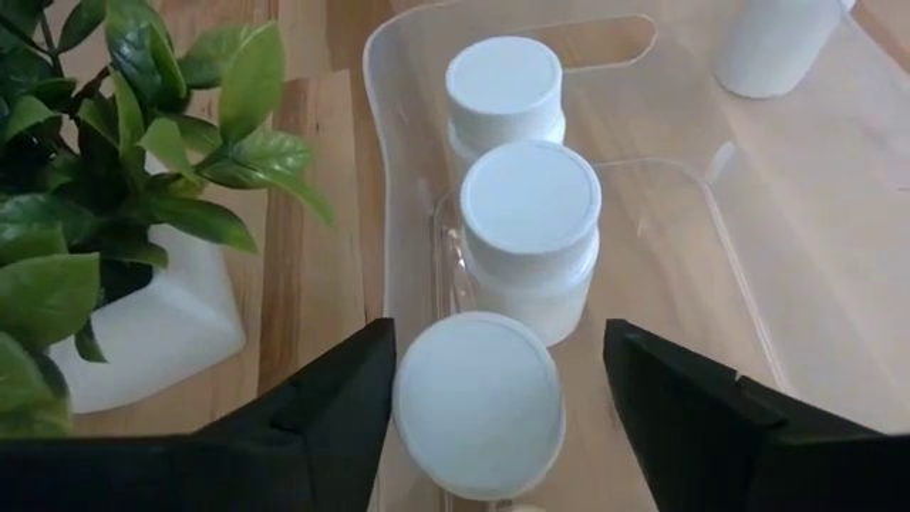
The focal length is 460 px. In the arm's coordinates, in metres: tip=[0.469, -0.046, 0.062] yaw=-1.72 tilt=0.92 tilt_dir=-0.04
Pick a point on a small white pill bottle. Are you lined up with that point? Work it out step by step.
Small white pill bottle: at (504, 76)
Where the gripper would land if lowered straight down: (507, 334)
Gap right in the picture ≈ 0.003 m
Gap up in the picture ≈ 0.078 m
Picture right, in the arm's axes = (cos(yaw), sin(yaw)) = (cos(-1.72), sin(-1.72)) = (-0.149, -0.989)
Picture up, in the arm's axes = (-sin(yaw), cos(yaw)) = (0.989, -0.149)
Move = gap right × picture right + gap up × picture up = 0.003 × (-0.149, -0.989) + 0.078 × (0.989, -0.149) = (0.077, -0.015) m
Target = tip + move = (0.469, -0.046) + (0.077, -0.015) = (0.546, -0.061) m
Distance to move = √(0.077² + (-0.015)²) = 0.078 m
Lined up (within 0.02 m)? 0.078 ≥ 0.02, so no
